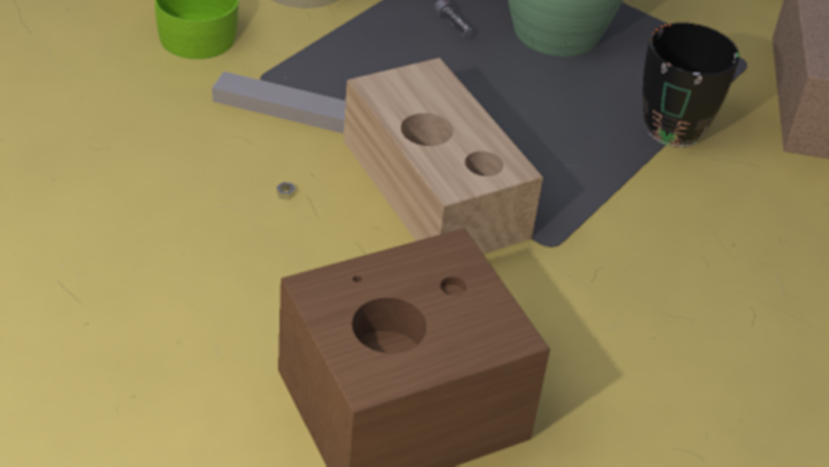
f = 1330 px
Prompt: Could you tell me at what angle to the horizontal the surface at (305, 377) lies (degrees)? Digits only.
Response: 90

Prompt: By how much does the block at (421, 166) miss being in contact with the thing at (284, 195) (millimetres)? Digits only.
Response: 46

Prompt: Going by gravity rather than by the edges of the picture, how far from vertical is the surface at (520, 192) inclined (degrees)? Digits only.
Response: 1

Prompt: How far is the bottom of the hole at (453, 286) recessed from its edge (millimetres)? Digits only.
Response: 5

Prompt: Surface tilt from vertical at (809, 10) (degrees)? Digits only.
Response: 90

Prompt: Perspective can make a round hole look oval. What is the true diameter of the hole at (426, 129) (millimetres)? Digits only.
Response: 30

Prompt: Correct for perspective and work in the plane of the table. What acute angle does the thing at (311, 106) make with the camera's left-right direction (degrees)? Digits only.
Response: 16

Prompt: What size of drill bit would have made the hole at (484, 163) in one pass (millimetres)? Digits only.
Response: 22

